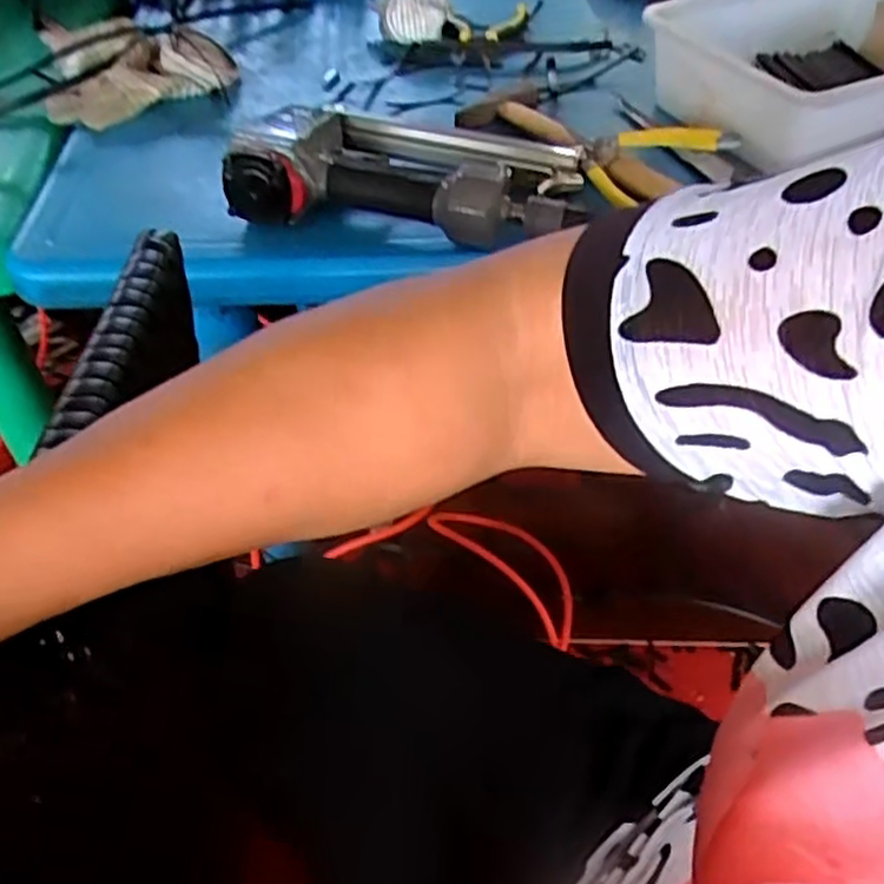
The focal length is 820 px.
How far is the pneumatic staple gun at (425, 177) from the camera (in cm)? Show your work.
Edge pixels: (221, 173), (585, 214)
Actual size ≈ 27.1 cm
Size in pixels = √((585 - 221)² + (214 - 173)²) = 366 px
Depth = focal length × actual size / size in pixels = 820 × 27.1 / 366 = 60.7 cm
